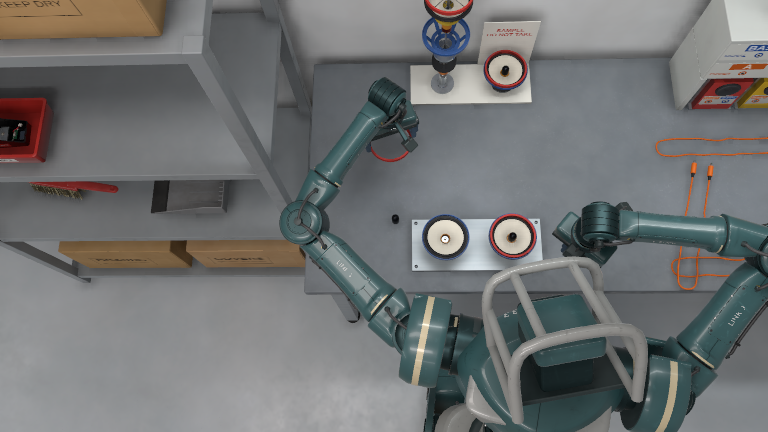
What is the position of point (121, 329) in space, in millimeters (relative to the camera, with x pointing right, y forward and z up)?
(-923, 2345, -399)

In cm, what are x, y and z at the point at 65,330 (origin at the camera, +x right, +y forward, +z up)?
(-112.4, 235.3, -40.4)

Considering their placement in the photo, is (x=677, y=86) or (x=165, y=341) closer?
(x=677, y=86)

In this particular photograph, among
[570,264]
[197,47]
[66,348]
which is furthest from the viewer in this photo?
[66,348]

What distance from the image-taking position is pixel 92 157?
4.647ft

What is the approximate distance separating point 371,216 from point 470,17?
20.45 inches

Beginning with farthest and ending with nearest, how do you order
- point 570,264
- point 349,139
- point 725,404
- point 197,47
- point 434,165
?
point 725,404 > point 434,165 > point 349,139 > point 570,264 > point 197,47

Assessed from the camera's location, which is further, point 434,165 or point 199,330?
point 199,330

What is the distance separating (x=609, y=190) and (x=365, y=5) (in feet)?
2.346

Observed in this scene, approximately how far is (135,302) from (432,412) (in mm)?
1309

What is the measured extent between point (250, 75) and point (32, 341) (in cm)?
149.6

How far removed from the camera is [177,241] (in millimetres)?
2159

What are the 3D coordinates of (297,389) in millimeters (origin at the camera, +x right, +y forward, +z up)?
(-292, 2254, -586)

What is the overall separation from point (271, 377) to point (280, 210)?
883 millimetres

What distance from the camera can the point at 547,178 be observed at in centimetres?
159.9

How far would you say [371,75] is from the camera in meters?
1.707

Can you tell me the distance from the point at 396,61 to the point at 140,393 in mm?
1430

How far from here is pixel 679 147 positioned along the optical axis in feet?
5.274

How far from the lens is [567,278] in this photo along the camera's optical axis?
4.993 feet

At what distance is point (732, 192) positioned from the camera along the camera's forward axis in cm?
156.7

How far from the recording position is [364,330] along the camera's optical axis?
2.305 metres

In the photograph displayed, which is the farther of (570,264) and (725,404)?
(725,404)

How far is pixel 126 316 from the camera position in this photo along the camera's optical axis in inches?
92.87
